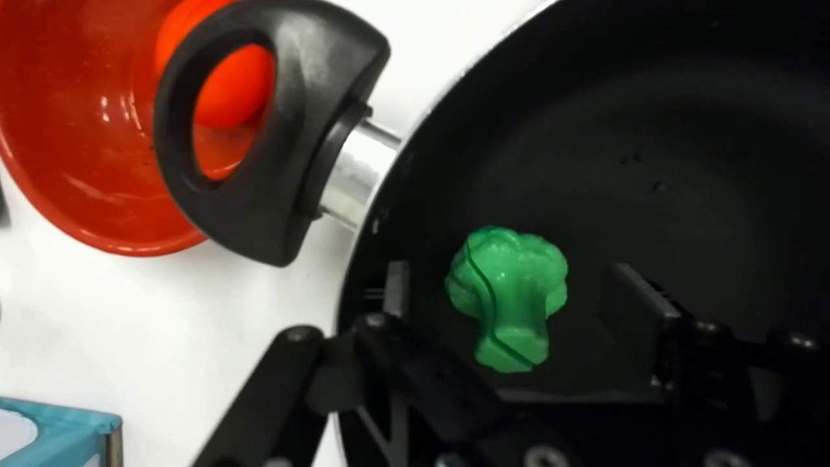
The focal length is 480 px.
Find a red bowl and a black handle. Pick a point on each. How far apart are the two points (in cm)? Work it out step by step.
Red bowl: pixel (72, 163), depth ≈ 24.7 cm
Black handle: pixel (301, 97), depth ≈ 14.1 cm
Gap in the image plane ≈ 14.4 cm
Depth gap = 24.7 - 14.1 = 10.6 cm
Distance = sqrt(gap in the image plane^2 + depth gap^2) = sqrt(14.4^2 + 10.6^2) = 17.9 cm
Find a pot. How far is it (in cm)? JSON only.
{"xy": [700, 130], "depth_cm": 19.4}
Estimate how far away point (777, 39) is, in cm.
16.2
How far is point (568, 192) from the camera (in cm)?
22.1
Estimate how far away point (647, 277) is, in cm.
21.7
